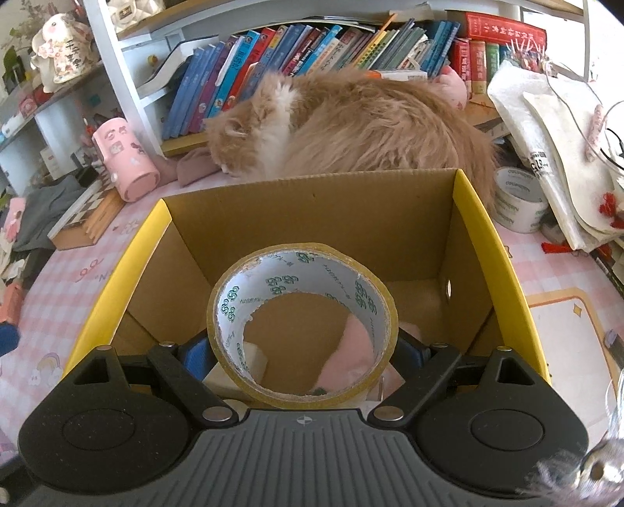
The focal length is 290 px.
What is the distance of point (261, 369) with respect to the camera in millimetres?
216

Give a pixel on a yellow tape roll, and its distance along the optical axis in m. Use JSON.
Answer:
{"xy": [230, 308], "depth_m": 0.128}

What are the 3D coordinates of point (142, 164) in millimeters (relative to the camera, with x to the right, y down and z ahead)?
(-282, -170, 440)

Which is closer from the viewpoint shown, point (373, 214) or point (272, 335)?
point (373, 214)

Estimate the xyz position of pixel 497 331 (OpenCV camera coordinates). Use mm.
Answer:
(99, 36, 121)

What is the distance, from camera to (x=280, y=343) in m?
0.243

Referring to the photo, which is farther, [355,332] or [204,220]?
[204,220]

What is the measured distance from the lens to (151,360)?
0.075m

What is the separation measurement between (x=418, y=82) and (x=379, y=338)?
1.156 feet

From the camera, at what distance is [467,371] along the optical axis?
0.247 ft

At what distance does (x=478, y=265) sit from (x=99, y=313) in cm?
23.1

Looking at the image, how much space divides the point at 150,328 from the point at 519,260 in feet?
1.155

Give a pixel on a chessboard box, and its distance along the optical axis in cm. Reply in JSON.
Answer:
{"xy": [82, 218], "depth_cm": 40.7}

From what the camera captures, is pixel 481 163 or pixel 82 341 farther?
pixel 481 163

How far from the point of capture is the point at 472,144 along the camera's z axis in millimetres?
257

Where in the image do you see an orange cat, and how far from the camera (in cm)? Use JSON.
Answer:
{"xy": [351, 125], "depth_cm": 27.3}

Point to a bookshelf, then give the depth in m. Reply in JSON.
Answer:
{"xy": [312, 43], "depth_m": 0.420}

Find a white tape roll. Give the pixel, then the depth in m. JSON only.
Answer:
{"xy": [519, 199], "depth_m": 0.251}

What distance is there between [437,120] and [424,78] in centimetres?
23.4

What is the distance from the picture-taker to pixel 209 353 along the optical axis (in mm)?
112

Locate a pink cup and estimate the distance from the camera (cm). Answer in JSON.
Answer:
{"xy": [125, 164], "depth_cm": 42.5}

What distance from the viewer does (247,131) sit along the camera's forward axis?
1.224ft

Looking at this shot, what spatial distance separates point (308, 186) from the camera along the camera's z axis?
199 mm
